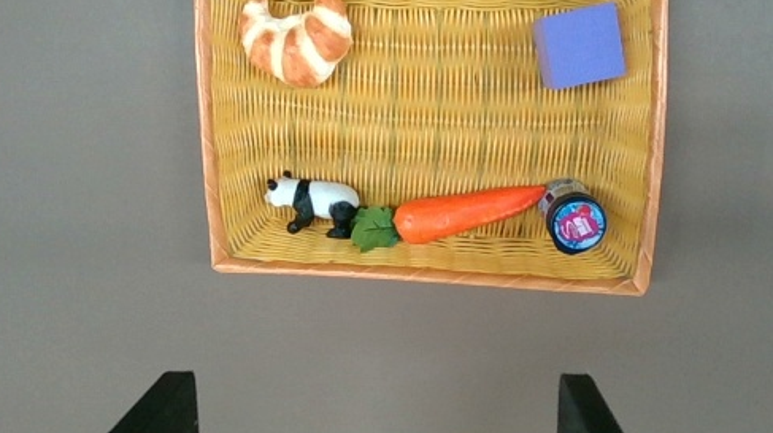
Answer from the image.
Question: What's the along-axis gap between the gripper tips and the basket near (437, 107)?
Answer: 42.8 centimeters.

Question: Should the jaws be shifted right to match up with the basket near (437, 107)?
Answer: Yes.

